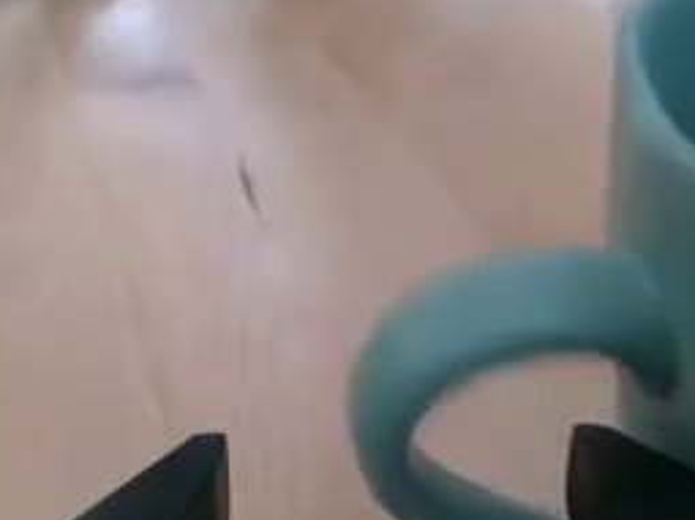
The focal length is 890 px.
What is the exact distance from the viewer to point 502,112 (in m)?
0.280

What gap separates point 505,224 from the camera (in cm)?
23.4

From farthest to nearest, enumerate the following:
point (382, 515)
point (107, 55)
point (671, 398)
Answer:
point (107, 55) → point (382, 515) → point (671, 398)

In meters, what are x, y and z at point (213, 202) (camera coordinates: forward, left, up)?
(0.262, 0.039, 0.016)

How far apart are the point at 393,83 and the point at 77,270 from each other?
0.412ft

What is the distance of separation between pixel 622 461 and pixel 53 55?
0.328m

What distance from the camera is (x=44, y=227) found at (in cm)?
26.4

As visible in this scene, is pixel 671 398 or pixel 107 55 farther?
pixel 107 55

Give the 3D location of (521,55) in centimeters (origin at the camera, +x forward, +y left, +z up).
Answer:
(30.9, -5.8, 6.8)

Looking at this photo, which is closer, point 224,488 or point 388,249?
point 224,488

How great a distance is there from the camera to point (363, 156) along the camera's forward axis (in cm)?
27.0

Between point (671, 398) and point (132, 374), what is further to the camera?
point (132, 374)

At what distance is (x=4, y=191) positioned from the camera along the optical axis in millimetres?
284

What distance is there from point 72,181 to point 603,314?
0.754ft

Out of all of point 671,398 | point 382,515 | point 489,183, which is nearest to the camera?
point 671,398

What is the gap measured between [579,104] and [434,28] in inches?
3.13

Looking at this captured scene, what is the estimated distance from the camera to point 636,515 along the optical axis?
0.089 m

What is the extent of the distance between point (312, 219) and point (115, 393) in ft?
0.248

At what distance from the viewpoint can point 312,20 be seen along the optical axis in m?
0.358

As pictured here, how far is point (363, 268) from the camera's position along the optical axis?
0.745ft

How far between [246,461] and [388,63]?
0.592 ft

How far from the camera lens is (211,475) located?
0.297 ft

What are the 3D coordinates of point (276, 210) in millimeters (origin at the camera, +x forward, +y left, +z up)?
(253, 20, 14)
